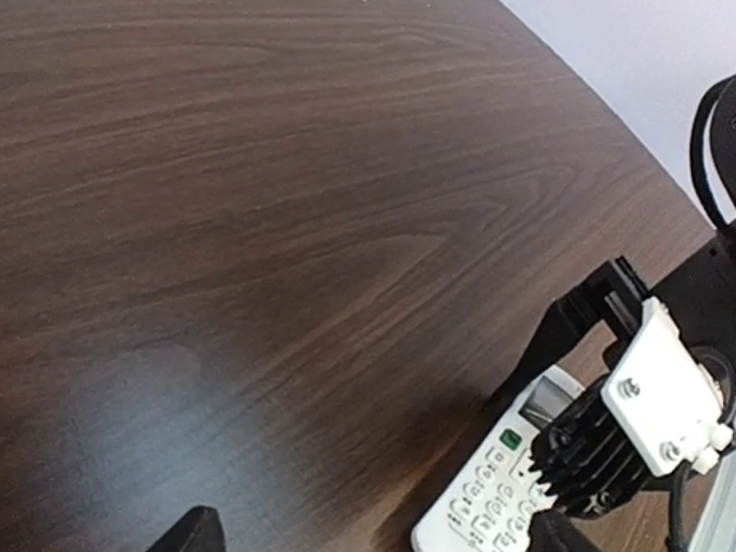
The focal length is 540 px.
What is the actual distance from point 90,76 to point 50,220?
11.3cm

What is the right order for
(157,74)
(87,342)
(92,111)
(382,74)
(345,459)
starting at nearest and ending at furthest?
1. (87,342)
2. (345,459)
3. (92,111)
4. (157,74)
5. (382,74)

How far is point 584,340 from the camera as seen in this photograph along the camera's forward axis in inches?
13.68

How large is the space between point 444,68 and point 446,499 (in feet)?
1.322

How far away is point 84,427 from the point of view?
0.598ft

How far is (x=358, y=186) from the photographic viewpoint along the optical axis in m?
0.329

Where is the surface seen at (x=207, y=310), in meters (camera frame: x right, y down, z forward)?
(-0.072, 0.016, 0.236)

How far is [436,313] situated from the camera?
0.982 ft

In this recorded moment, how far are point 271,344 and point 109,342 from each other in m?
0.073

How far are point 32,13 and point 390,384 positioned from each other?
0.330 m

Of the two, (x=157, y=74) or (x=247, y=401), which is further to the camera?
(x=157, y=74)

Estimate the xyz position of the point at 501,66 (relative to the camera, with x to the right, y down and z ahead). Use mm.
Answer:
(149, -232, 558)

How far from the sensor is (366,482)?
0.224m

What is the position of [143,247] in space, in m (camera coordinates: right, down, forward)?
(-0.105, -0.013, 0.238)

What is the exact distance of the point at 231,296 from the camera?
24.7cm

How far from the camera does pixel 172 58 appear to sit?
32.0 centimetres

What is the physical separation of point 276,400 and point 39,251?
126mm

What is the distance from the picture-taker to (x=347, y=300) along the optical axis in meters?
0.276

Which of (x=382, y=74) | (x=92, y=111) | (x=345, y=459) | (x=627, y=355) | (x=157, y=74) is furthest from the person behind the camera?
(x=382, y=74)

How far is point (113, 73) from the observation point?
11.41 inches

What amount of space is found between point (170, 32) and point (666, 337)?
0.352 meters
